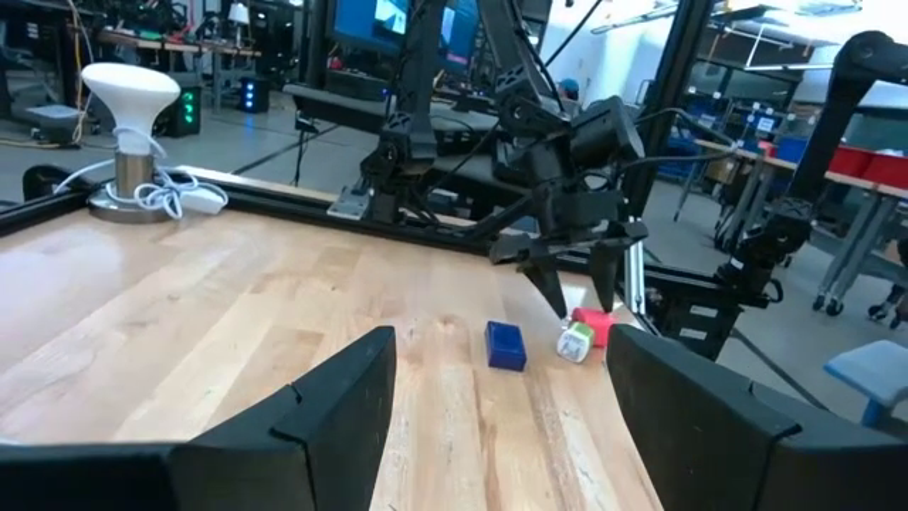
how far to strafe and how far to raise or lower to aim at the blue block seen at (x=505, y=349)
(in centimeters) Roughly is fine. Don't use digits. Right three centimetres / down seventeen centimetres
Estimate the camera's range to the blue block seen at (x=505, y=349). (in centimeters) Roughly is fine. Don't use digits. Forty-three centimetres
